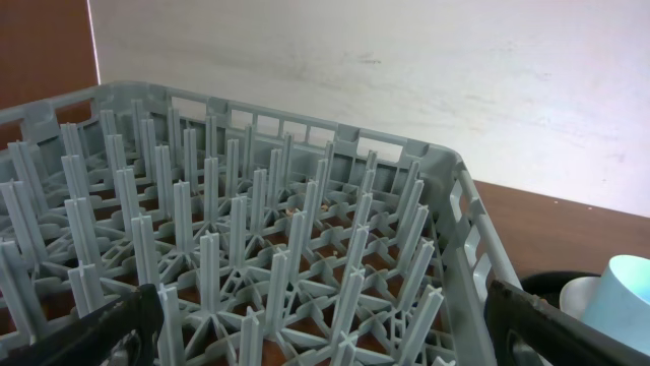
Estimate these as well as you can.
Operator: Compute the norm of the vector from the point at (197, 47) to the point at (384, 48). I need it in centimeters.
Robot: 33.2
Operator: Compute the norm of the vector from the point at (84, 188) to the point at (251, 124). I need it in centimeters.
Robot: 20.4
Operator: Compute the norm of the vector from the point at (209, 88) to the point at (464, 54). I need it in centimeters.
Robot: 45.4
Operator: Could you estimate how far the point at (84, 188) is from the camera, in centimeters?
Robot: 31.4
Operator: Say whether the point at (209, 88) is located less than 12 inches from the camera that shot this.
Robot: Nope
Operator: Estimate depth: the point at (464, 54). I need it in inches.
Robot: 20.6
